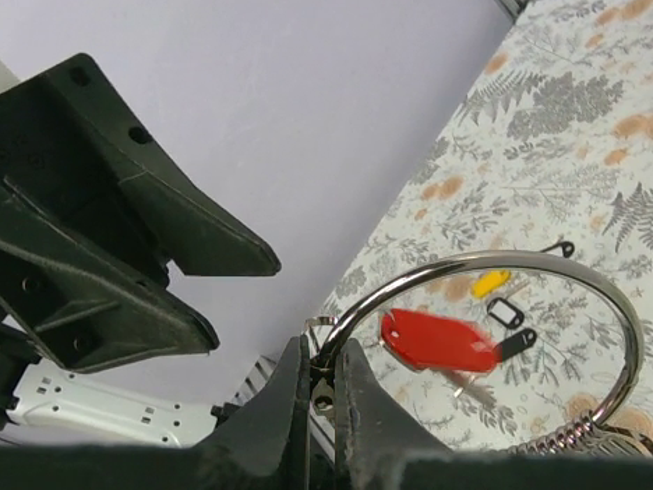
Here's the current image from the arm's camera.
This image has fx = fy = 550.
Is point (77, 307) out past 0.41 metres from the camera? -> nope
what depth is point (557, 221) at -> 0.564 metres
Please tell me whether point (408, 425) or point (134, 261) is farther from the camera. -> point (134, 261)
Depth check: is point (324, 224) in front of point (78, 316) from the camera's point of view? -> nope
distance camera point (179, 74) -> 0.760 metres
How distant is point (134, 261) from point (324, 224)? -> 0.662 metres
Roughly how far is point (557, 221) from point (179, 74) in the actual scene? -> 0.524 metres
